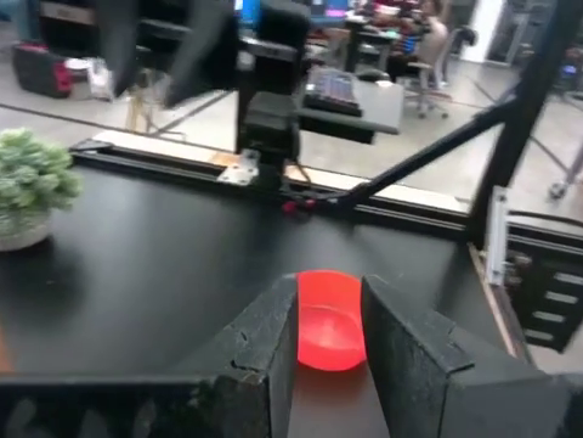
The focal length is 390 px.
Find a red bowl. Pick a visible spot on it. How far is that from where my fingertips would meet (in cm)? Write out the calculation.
Where the fingertips would meet: at (331, 292), depth ≈ 11.0 cm
Red bowl: at (327, 319), depth ≈ 46.3 cm
Ahead = object depth - fingertip depth = 46.3 - 11.0 = 35.3 cm
Right of the fingertips ≈ 2.8 cm
Down from the fingertips ≈ 9.4 cm
Straight-line distance = sqrt(ahead^2 + right^2 + down^2) = sqrt(35.3^2 + 2.8^2 + 9.4^2) = 36.6 cm
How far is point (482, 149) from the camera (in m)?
3.690
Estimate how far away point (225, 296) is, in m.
0.483
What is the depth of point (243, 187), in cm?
70.9
